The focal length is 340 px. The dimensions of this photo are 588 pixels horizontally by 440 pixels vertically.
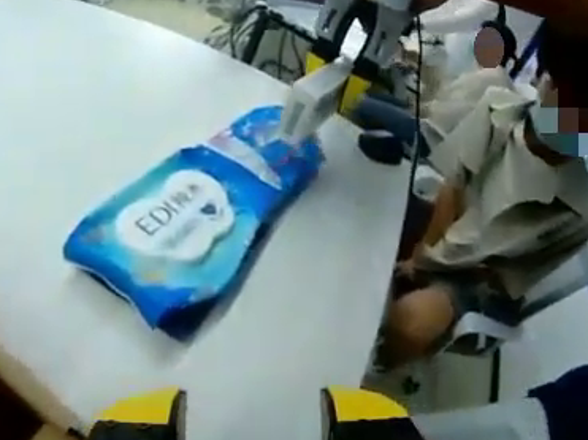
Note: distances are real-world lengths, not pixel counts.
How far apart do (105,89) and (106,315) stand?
334 mm

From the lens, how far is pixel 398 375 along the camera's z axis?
3.835 ft

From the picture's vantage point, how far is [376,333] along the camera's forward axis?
31.4 centimetres

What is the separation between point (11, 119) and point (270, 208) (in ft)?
1.105

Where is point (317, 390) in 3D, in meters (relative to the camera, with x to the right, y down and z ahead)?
(0.022, 0.138, 0.249)

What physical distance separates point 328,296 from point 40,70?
51.8 centimetres

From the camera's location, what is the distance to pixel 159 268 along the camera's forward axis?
0.219 metres

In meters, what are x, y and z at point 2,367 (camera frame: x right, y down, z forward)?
(-0.126, 0.064, 0.094)

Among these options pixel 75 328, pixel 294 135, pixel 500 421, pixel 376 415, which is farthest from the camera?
pixel 294 135

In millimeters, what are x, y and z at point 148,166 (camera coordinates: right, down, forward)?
(-153, -58, 328)

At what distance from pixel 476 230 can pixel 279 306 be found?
2.019ft

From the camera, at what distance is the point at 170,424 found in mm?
74

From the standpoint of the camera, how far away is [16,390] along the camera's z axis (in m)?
0.092

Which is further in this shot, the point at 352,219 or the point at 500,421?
the point at 352,219

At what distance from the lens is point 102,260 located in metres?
0.202

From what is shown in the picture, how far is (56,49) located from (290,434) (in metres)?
0.646

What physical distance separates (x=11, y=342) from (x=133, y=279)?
0.112 metres

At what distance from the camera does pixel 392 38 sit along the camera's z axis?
11.17 inches

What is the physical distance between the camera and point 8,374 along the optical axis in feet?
0.307

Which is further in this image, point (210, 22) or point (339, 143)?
point (210, 22)

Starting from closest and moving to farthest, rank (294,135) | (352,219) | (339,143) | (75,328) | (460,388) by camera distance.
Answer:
(75,328) → (294,135) → (352,219) → (339,143) → (460,388)

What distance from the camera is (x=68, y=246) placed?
7.84 inches

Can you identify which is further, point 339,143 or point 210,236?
point 339,143
